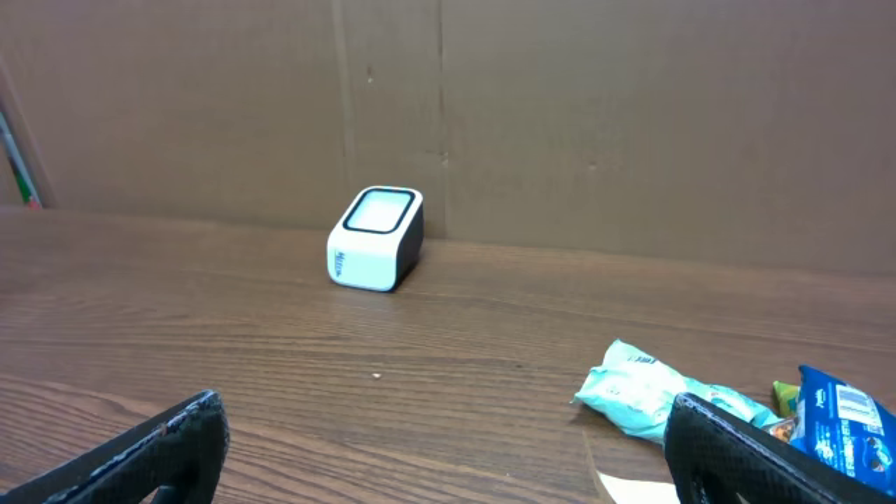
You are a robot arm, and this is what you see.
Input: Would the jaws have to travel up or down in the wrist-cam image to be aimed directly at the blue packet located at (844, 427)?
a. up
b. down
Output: b
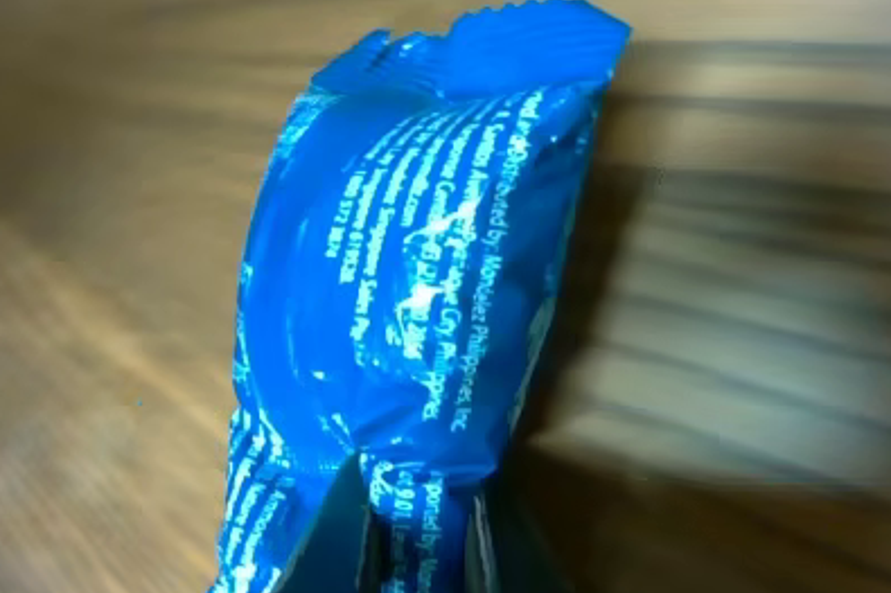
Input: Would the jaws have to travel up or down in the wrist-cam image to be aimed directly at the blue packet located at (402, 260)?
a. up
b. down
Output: a
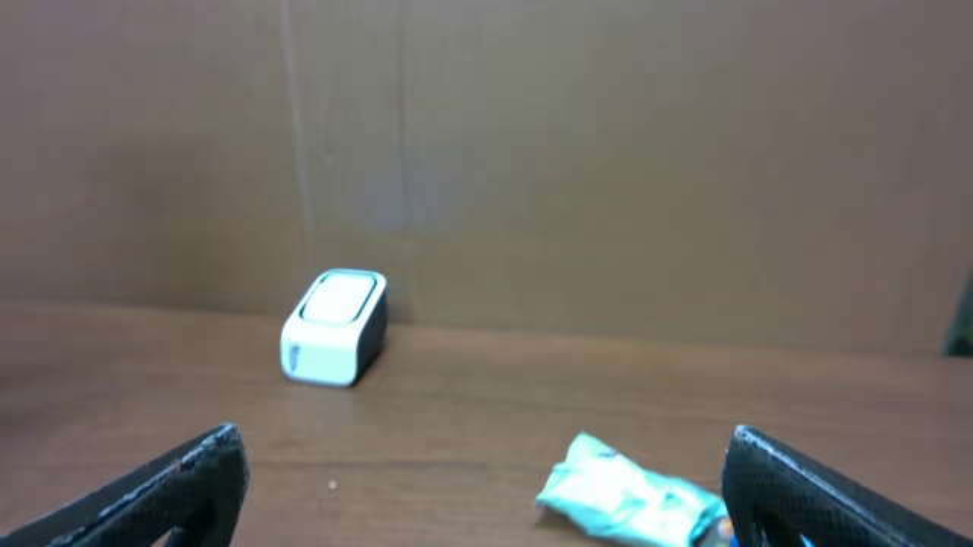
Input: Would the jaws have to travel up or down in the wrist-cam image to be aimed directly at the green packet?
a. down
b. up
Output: a
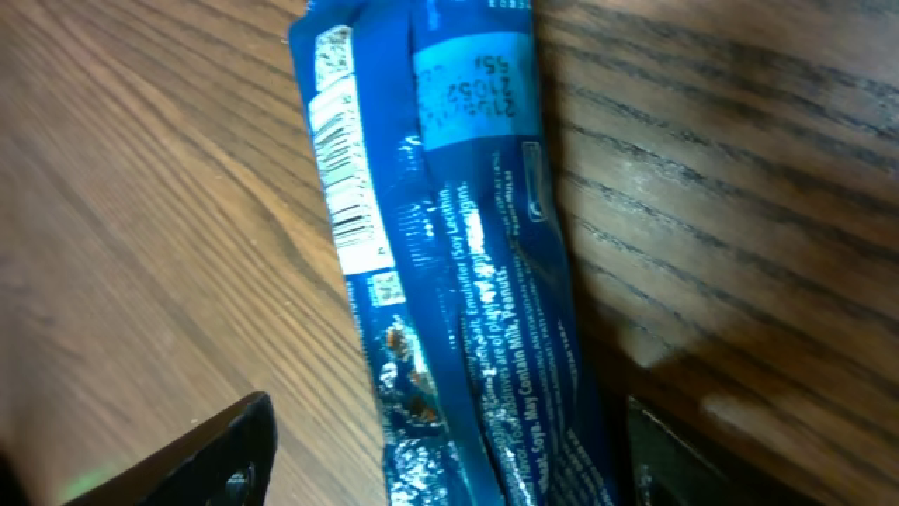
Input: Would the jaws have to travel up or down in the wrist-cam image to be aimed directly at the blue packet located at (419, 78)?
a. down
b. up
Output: b
